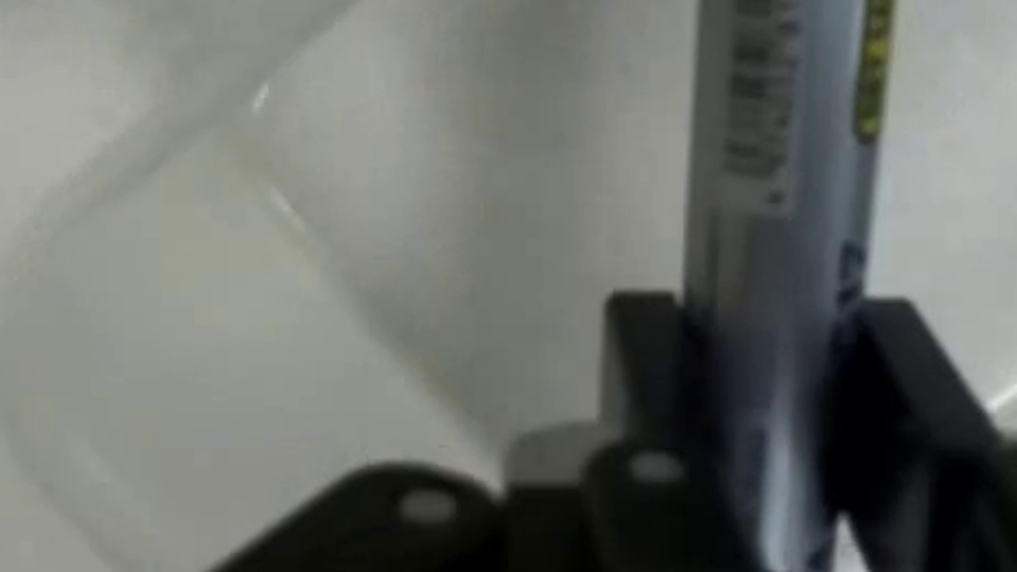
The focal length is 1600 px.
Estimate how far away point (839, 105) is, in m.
0.148
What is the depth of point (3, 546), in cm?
23.3
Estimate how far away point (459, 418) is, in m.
0.221
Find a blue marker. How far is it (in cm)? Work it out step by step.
Pixel: (799, 49)
Opposite edges: (691, 151), (875, 169)
Span in pixels = sqrt((875 - 691)^2 + (169 - 151)^2) = 185 px
True span ≈ 1.7 cm
Distance = focal length * true span / span in pixels = 1600 * 1.7 / 185 = 14.7 cm
